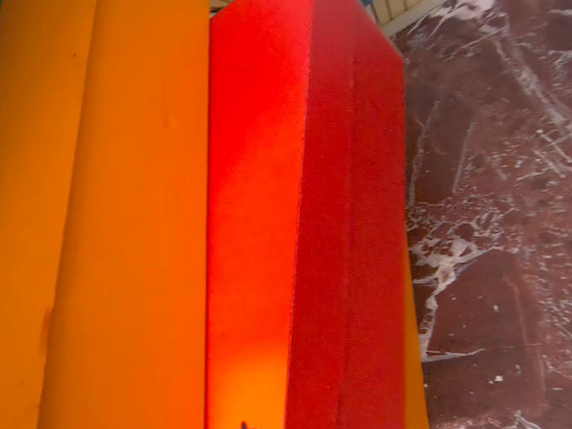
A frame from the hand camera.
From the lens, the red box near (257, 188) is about 204 millimeters away.
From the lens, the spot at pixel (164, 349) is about 171 millimeters away.
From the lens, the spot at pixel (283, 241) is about 185 millimeters away.
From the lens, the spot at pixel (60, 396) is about 131 millimeters away.
